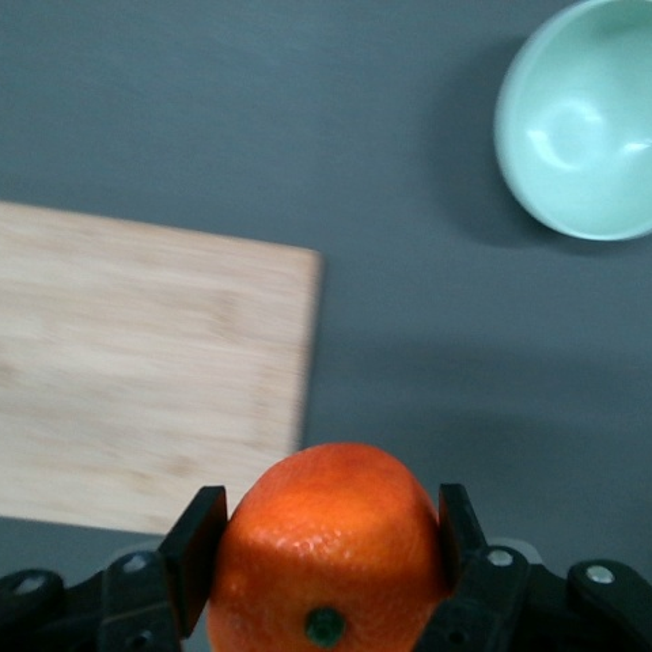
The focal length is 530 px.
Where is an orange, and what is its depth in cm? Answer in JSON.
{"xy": [328, 564], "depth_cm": 12.2}
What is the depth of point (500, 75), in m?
0.343
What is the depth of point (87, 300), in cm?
36.0
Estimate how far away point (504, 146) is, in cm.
31.0
